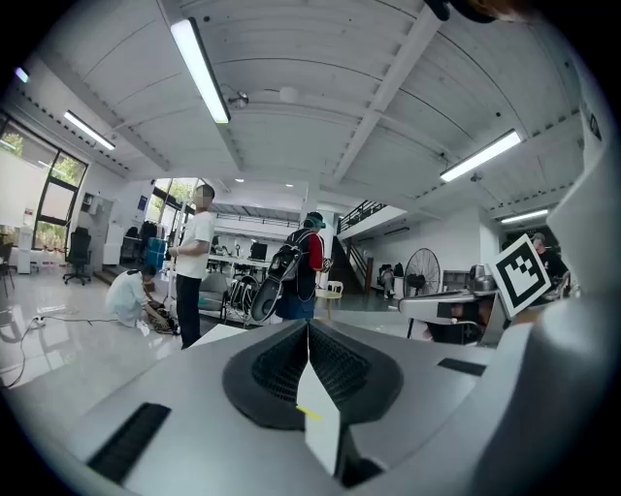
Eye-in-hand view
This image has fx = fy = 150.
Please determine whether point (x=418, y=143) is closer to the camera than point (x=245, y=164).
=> yes
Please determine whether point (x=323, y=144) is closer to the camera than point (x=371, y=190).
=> yes
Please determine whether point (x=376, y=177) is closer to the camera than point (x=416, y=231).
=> yes
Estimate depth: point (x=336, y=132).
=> 5.4 ft
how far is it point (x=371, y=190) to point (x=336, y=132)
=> 4.9 ft
